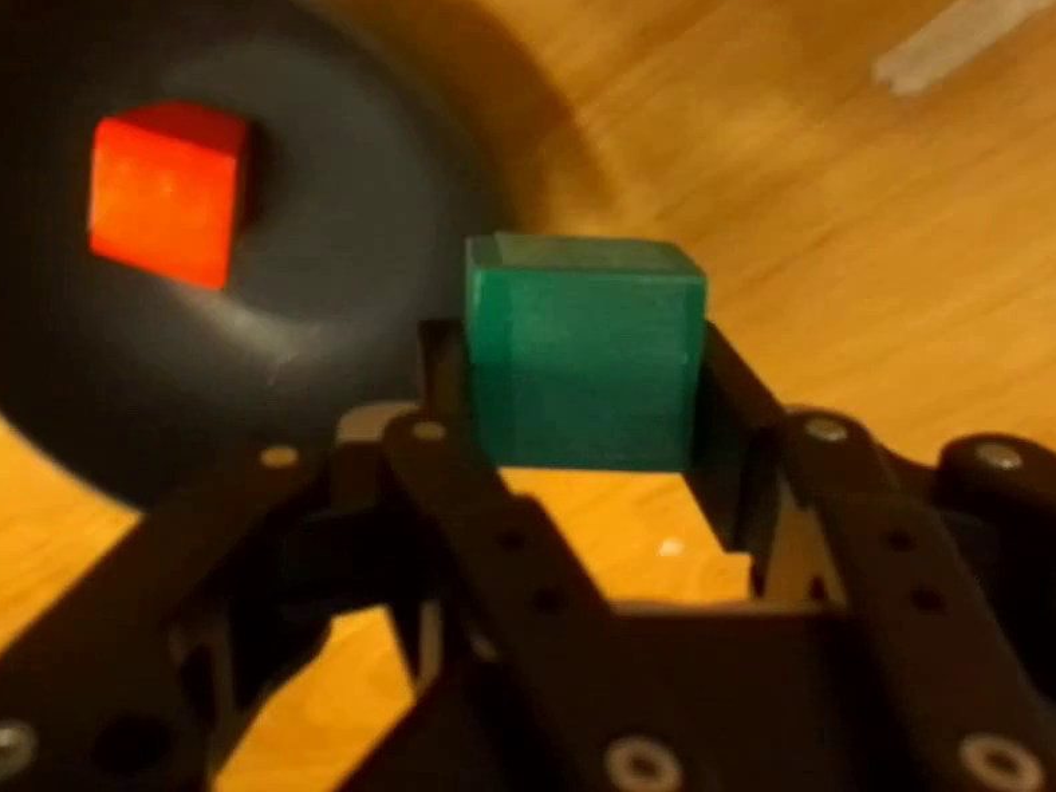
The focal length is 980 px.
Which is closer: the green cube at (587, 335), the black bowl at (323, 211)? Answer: The green cube is closest.
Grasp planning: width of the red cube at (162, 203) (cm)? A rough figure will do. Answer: That'd be about 5 cm.
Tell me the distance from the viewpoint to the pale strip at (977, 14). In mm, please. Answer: 228 mm from the camera.
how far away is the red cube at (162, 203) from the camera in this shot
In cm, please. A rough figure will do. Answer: It's about 29 cm away.
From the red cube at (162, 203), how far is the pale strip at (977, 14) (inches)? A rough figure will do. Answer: ~9 in
